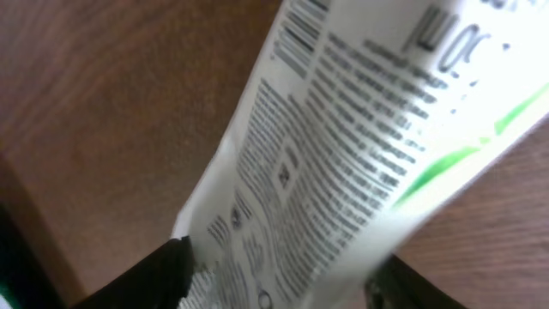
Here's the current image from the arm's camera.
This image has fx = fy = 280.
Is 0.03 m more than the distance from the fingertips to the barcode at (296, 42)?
No
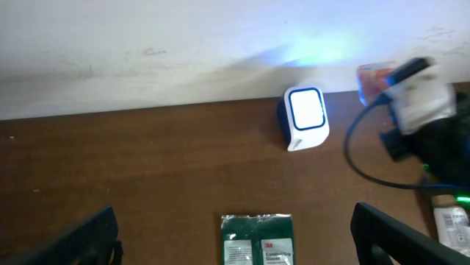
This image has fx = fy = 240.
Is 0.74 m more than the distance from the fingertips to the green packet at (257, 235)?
Yes
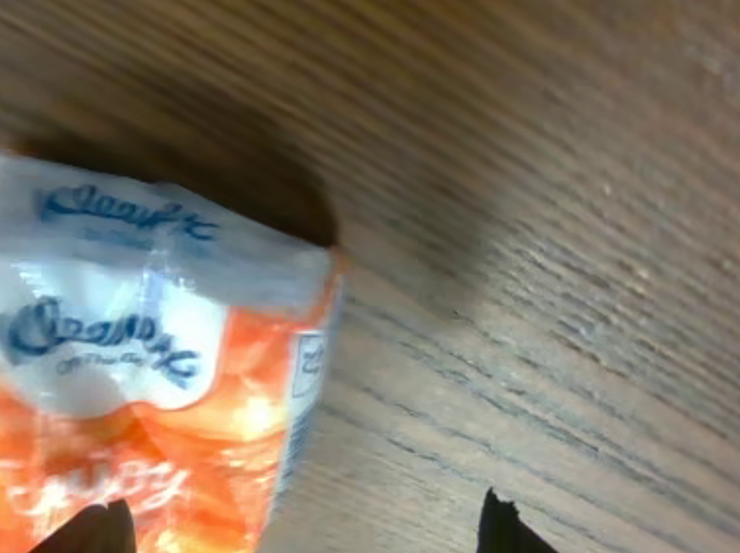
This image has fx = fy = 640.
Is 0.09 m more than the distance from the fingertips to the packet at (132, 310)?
Yes
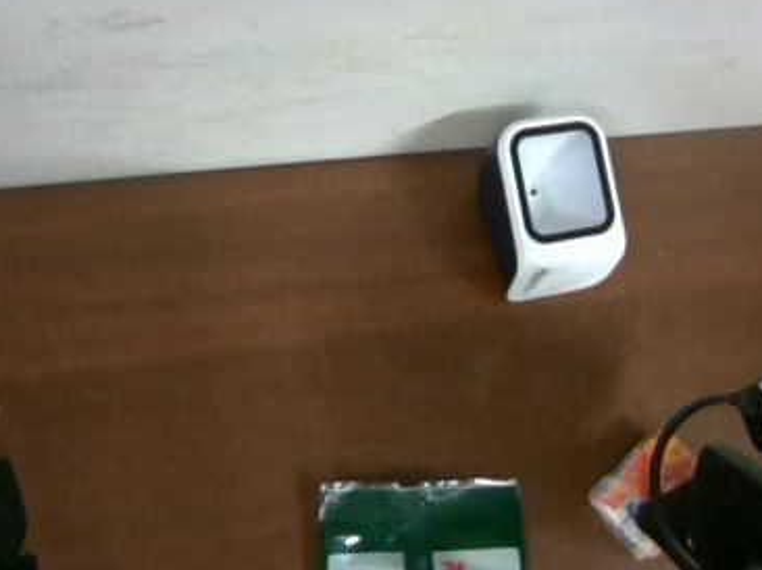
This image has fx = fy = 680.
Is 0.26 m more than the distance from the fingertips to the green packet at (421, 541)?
No
